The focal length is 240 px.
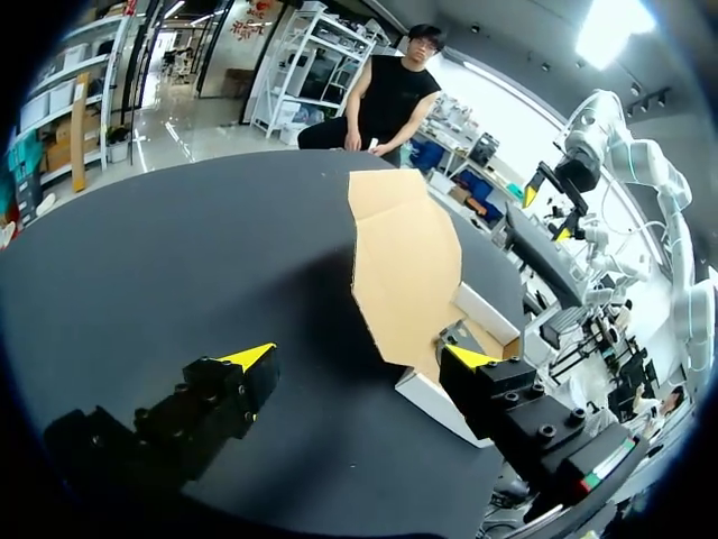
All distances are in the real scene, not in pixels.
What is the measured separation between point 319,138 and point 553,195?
174.75 inches

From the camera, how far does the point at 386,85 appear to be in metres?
1.070

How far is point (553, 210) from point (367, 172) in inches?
86.85

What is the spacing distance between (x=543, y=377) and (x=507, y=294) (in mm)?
1812

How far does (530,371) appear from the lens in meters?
0.061

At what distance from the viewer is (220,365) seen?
7.0cm

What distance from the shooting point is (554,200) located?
323.7cm

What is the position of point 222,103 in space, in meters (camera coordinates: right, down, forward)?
(-2.505, -2.898, 3.018)

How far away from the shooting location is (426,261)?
0.250m

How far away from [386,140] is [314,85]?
2.265 m

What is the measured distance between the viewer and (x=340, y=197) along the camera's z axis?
446mm

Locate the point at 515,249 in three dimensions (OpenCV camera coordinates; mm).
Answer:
(884, -80, 1151)

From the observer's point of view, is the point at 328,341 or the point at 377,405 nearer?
the point at 377,405

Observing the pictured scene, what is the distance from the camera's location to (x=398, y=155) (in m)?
1.271

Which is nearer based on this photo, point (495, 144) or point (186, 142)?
point (186, 142)

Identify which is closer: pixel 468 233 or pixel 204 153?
pixel 468 233

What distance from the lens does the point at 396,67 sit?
1001mm

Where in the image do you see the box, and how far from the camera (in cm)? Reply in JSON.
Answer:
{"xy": [432, 400], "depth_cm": 19.3}
